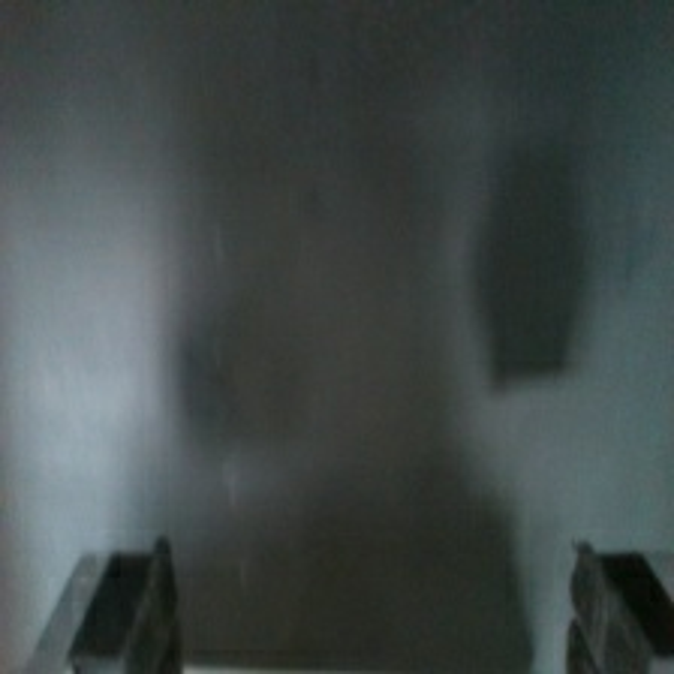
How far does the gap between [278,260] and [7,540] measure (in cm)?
6.7

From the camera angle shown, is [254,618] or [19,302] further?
[254,618]

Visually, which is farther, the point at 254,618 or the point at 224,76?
the point at 254,618

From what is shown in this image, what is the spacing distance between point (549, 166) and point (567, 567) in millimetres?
57

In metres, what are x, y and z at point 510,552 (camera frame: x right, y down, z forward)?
(0.038, 0.028, 0.107)

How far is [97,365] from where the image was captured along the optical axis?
8.7 cm

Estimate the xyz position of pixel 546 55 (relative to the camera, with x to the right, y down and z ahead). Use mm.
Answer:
(32, -25, 75)

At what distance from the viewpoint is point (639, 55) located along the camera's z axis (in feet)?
0.250

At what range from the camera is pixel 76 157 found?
76 mm

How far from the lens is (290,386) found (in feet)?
0.297

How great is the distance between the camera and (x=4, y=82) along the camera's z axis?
7.2cm

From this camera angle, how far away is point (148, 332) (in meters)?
0.086

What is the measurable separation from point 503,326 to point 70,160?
3.01 inches

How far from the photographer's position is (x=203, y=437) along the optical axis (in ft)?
0.305

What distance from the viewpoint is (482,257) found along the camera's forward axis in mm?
85

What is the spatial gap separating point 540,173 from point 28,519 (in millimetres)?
105

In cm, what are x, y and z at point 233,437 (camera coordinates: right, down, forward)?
(-2.1, 1.2, 9.3)

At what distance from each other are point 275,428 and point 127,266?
0.031m

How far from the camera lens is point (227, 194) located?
0.259 feet

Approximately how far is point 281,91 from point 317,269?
18 mm

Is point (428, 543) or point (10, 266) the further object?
point (428, 543)
